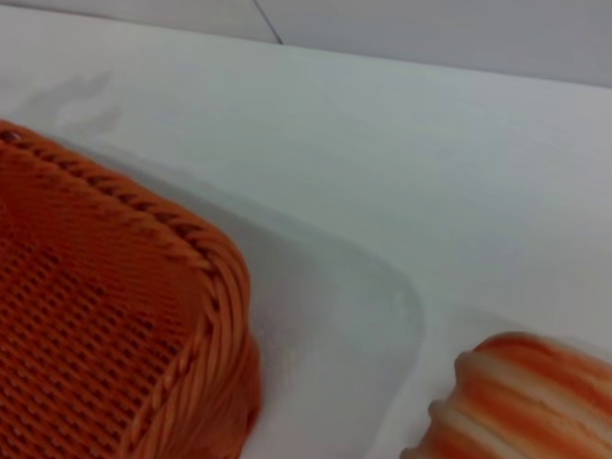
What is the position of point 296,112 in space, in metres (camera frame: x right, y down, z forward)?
(-0.005, -0.065, 0.352)

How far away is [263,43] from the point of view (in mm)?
398

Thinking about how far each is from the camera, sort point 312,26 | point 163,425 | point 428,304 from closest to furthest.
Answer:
point 163,425
point 428,304
point 312,26

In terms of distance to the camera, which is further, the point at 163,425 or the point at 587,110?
the point at 587,110

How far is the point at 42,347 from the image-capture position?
32.5 centimetres

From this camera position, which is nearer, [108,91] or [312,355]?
[312,355]

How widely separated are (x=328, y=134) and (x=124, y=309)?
13.8cm

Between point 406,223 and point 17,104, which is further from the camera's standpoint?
point 17,104

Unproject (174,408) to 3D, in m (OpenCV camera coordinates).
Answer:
(-0.038, 0.051, 0.182)

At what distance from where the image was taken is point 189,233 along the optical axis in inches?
8.50

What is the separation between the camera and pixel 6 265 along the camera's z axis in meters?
0.360

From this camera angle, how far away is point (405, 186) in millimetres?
293

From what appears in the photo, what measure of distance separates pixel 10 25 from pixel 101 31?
13.0cm

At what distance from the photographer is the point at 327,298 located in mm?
279

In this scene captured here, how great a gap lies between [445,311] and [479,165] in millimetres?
71

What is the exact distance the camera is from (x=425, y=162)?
0.295 meters

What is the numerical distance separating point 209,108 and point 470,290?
0.684 ft

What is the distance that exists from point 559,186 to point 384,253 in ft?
0.256

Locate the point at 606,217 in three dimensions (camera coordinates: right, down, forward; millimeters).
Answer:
(117, -5, 245)

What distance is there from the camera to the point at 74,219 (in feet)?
0.959

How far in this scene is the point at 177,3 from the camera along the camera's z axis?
1.389ft

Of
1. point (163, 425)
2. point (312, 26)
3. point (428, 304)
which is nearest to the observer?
point (163, 425)

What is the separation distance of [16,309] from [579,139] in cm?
29.4
